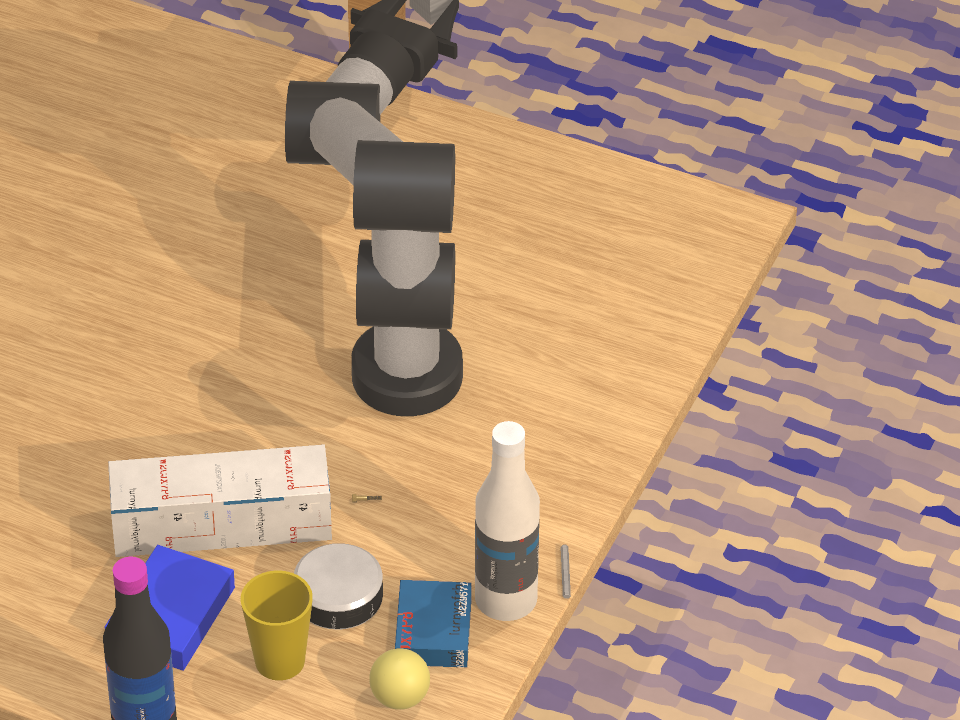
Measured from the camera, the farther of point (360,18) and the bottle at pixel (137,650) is point (360,18).
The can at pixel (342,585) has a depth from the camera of 350 cm.
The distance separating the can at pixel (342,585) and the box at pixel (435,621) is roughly 10 cm.
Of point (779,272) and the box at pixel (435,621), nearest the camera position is the box at pixel (435,621).
